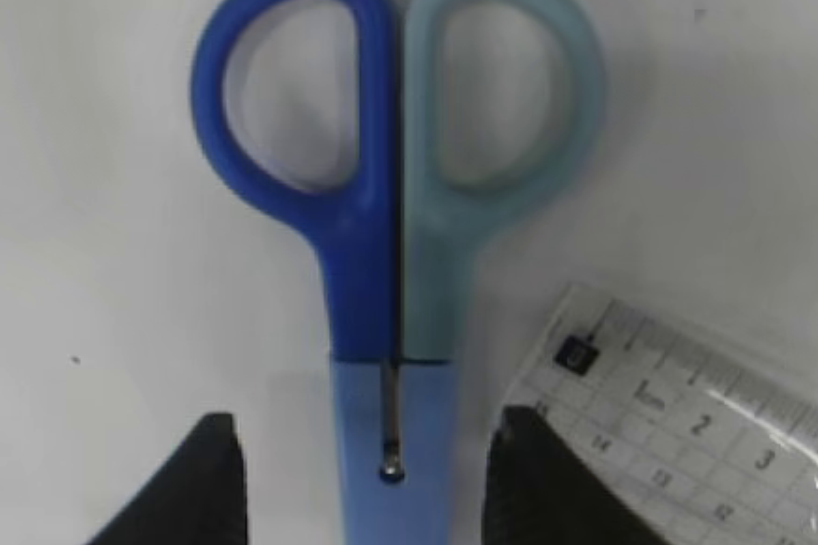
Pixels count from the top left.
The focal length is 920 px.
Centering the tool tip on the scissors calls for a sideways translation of 0.005m to the right.
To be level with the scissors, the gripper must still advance 0.017m.
